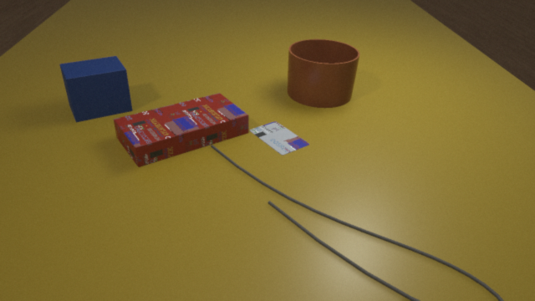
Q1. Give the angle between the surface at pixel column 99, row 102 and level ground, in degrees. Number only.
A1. 90

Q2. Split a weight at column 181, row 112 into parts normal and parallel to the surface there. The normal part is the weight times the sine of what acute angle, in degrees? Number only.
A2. 90

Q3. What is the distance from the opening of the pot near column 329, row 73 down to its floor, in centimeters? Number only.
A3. 7.7

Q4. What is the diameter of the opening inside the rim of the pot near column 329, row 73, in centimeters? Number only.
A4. 12.0

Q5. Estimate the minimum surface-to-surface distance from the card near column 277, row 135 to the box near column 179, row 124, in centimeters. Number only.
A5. 0.6

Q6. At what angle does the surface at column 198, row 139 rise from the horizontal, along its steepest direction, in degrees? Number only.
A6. 90

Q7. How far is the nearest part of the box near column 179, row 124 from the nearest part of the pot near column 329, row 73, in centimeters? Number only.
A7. 13.2

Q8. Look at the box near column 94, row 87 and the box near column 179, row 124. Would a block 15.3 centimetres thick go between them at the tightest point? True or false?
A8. False

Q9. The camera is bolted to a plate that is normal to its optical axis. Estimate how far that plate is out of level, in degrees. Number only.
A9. 57

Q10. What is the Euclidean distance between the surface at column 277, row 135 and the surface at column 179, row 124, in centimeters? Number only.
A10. 15.3

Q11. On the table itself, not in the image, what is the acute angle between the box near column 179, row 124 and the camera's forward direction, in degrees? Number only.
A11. 54

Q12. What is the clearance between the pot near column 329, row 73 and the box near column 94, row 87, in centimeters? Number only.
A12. 27.6

